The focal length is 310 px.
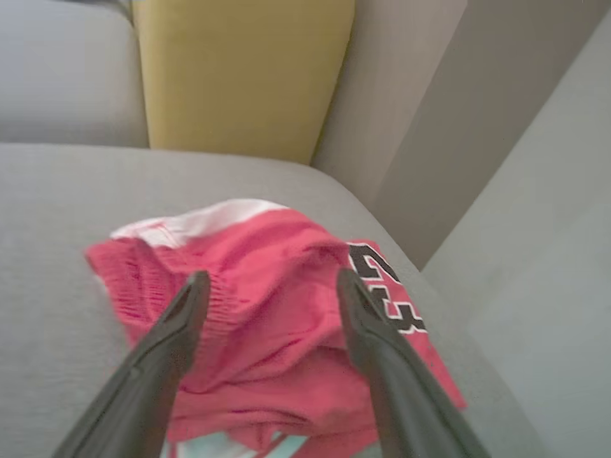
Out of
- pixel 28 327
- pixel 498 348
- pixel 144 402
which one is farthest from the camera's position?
pixel 498 348

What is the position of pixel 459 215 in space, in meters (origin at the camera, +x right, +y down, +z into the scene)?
(0.303, -0.026, 0.663)

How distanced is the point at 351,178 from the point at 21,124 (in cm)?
54.8

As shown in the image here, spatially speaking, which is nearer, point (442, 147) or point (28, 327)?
point (28, 327)

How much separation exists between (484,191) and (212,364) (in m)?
0.64

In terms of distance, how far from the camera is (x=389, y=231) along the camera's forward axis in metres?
0.61

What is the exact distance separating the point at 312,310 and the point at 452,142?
0.45 m

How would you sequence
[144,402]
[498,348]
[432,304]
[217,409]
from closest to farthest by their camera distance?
[144,402] < [217,409] < [432,304] < [498,348]

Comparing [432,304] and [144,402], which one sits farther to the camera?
[432,304]

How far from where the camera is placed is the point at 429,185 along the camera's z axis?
1.858 feet

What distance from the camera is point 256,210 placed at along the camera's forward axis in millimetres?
234

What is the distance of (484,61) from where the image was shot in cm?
44.7

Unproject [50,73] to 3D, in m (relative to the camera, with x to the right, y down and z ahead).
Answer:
(-0.479, -0.297, 0.549)

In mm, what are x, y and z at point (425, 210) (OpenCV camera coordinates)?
(218, -32, 608)

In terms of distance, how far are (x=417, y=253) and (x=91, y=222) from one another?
2.011ft

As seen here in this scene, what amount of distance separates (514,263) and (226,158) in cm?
53.1

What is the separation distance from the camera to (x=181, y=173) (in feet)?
1.23

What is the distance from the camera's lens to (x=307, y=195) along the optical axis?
0.43m

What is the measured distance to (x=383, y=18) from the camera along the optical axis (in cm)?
50.0

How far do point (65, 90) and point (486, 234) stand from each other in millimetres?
828

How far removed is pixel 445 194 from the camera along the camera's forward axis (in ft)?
1.96

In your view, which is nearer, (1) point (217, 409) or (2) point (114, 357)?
(1) point (217, 409)

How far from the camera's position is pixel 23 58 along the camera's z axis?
0.53 m
